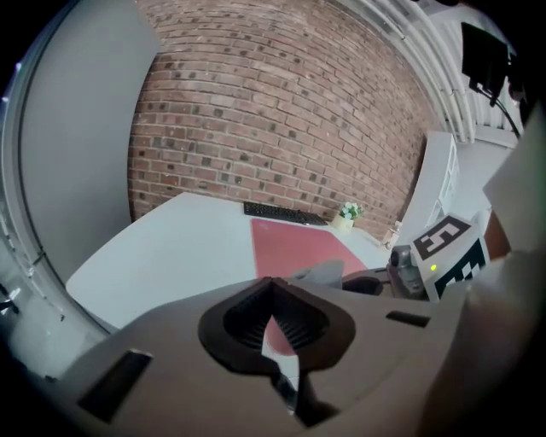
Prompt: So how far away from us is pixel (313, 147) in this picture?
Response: 61.2 centimetres

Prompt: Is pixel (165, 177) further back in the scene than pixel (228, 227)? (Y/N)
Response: Y

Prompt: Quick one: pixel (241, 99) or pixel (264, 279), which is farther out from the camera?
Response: pixel (241, 99)

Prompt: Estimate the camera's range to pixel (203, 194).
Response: 60.0 centimetres

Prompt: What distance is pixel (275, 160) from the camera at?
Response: 60.7 centimetres

